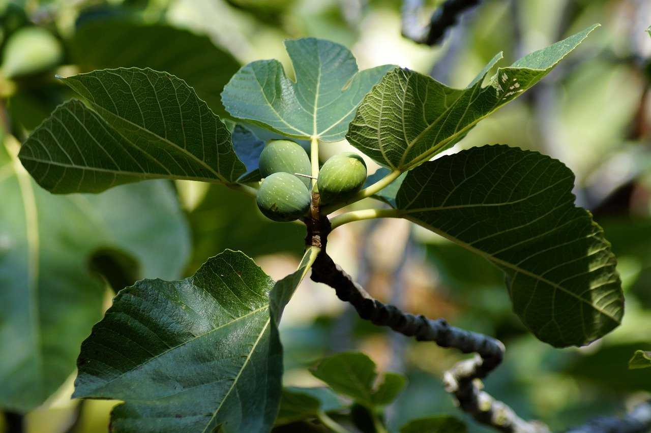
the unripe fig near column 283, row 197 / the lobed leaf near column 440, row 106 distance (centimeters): 8.9
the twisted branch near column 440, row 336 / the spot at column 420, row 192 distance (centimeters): 10.8
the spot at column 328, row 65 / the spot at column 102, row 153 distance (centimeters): 14.4
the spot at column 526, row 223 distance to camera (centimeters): 51.7
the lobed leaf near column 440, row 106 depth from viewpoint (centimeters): 47.6
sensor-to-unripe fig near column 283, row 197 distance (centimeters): 48.2
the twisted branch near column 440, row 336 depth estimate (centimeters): 57.8
